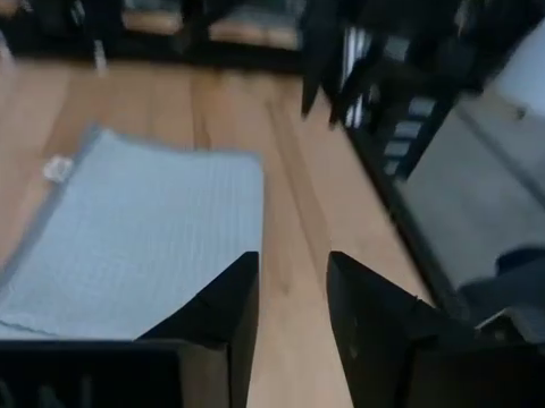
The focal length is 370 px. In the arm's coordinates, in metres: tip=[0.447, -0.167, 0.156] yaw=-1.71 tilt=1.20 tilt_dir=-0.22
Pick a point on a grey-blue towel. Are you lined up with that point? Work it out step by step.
Grey-blue towel: pixel (133, 245)
Spot straight below the gripper: below the image
Gap right in the image ~ -0.084 m
Gap up in the image ~ 0.127 m
Image right, in the arm's axes = (cos(yaw), sin(yaw)) = (cos(-1.71), sin(-1.71)) = (-0.139, -0.990)
Image up, in the arm's axes = (-sin(yaw), cos(yaw)) = (0.990, -0.139)
Move = gap right * image right + gap up * image up = -0.084 * (-0.139, -0.990) + 0.127 * (0.990, -0.139) = (0.137, 0.066) m
Goal = tip + move = (0.447, -0.167) + (0.137, 0.066) = (0.584, -0.101) m
Distance to move = sqrt(0.137**2 + 0.066**2) = 0.152 m
Lined up (within 0.02 m)? 0.152 >= 0.02, so no
